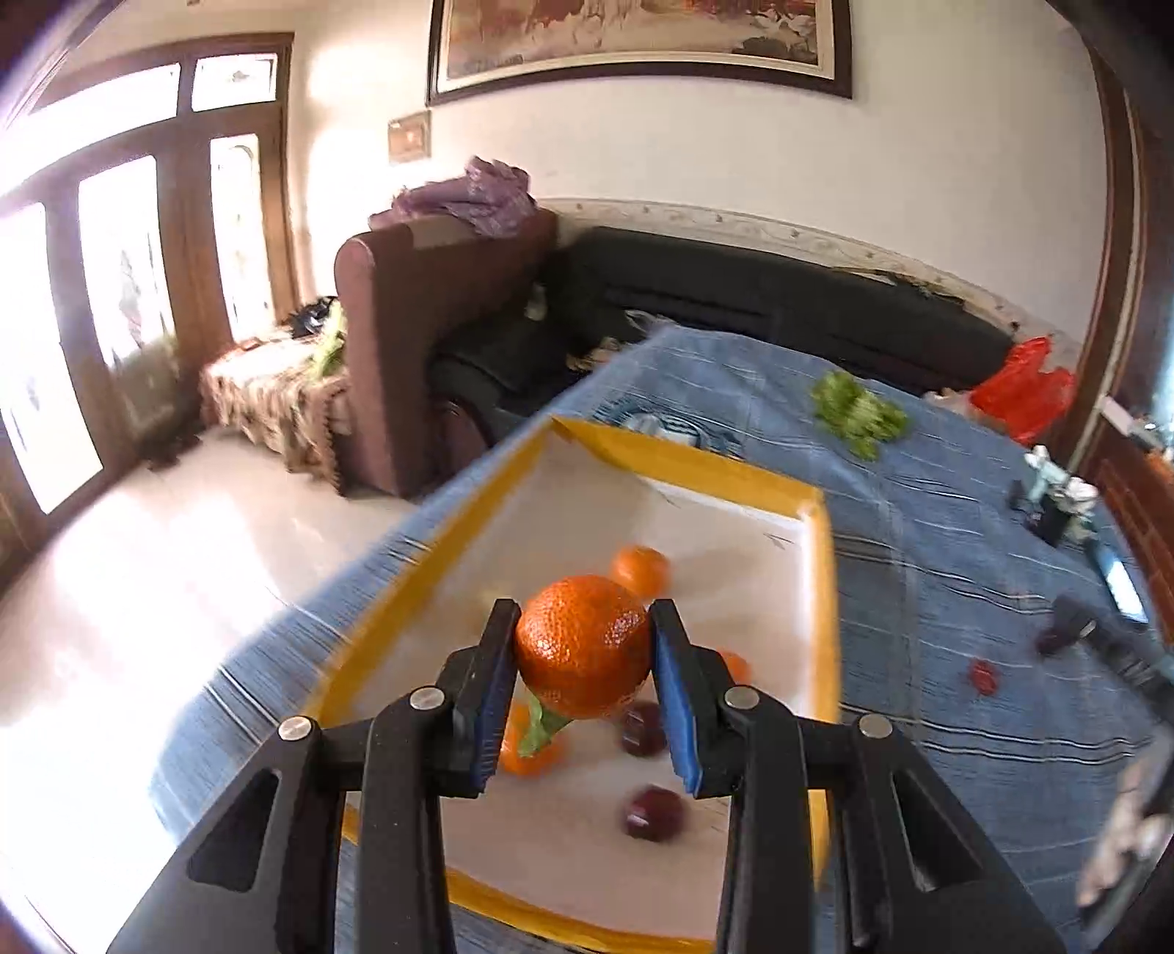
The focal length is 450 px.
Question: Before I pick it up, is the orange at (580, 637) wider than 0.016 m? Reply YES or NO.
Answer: YES

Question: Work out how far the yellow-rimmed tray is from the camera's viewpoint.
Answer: Estimated at 0.150 m.

